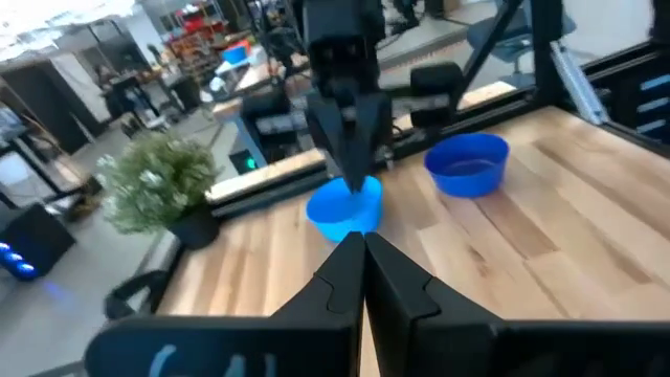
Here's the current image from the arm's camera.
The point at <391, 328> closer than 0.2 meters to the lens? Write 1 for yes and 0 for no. 1
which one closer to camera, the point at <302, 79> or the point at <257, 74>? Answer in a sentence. Between the point at <302, 79> and the point at <257, 74>, the one closer to the camera is the point at <302, 79>.
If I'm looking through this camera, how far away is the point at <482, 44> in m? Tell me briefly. The depth of the point at <482, 44> is 0.55 meters.
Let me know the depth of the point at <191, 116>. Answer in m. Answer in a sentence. The z-distance from the camera to the point at <191, 116> is 4.71 meters.
